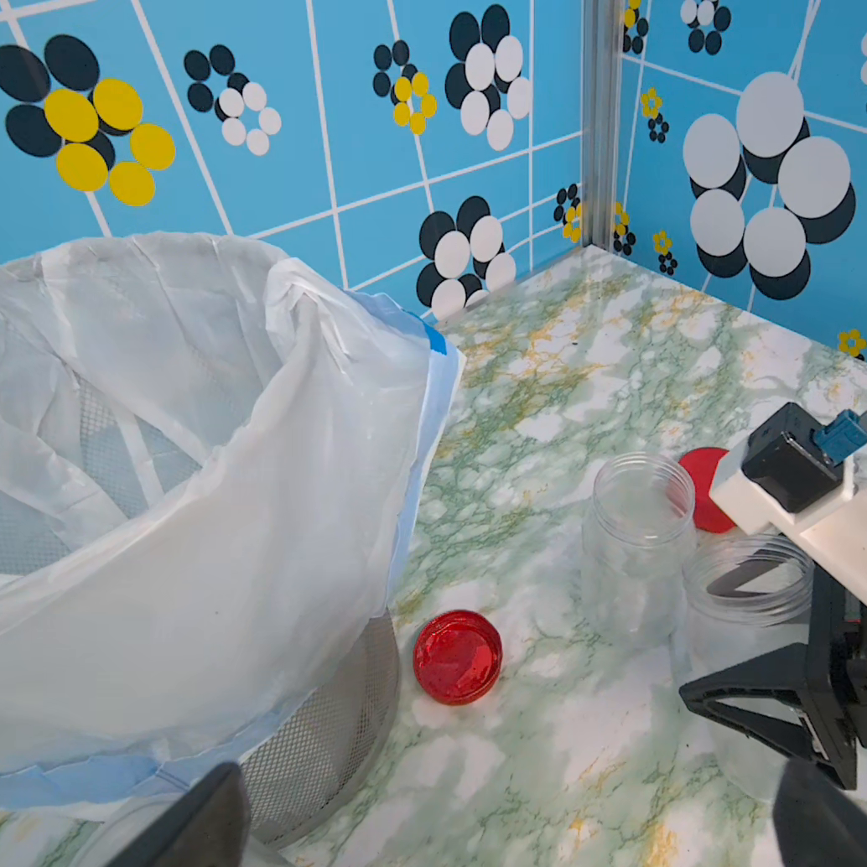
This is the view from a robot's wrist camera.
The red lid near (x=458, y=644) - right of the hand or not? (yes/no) no
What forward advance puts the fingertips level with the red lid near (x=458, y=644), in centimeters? 26.0 cm more.
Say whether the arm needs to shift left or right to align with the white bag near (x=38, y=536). My answer: left.
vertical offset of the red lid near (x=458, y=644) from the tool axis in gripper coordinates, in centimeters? Move the gripper 21.0 cm down.
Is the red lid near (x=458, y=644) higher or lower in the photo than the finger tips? The red lid near (x=458, y=644) is higher in the photo.
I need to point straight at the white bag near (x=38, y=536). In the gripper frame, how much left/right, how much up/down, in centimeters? Move 26.7 cm left and 9.0 cm down.
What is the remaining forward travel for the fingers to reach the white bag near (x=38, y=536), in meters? It's 0.213 m.
